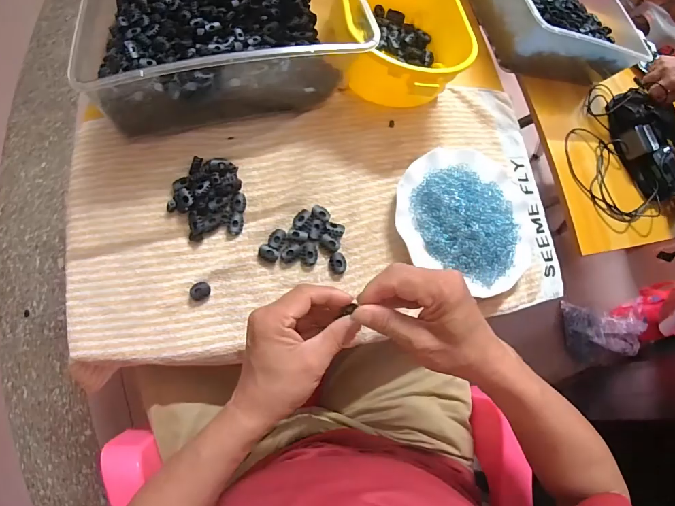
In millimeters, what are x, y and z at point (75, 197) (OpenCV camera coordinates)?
(-298, -58, 402)

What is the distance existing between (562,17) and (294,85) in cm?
48.3

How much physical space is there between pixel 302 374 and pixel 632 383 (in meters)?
1.174

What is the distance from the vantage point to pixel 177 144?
0.426 m

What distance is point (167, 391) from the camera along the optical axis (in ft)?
1.391

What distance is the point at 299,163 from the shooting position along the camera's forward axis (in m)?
0.465

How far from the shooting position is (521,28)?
50.9 cm

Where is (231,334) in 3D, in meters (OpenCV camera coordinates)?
(-0.106, 0.081, 0.403)

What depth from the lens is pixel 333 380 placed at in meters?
0.522

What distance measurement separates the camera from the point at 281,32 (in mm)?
469

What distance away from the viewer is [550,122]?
602 mm

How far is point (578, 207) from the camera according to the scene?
55.3 cm

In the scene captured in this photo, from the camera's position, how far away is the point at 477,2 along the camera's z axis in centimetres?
59.6

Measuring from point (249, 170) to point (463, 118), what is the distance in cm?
30.2

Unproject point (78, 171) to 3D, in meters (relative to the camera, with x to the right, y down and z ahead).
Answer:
(-0.300, -0.089, 0.407)

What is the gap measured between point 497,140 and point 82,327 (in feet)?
1.862

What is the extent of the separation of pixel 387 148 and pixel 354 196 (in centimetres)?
8.2
